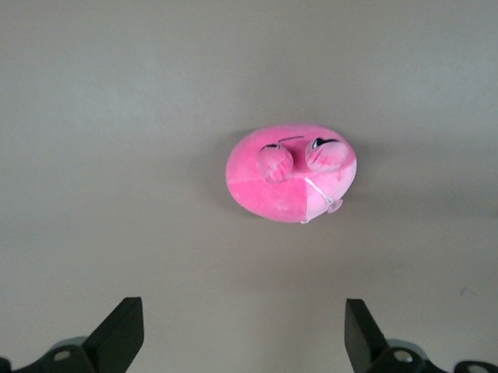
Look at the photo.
fingertip distance (the pink toy):
259 mm.
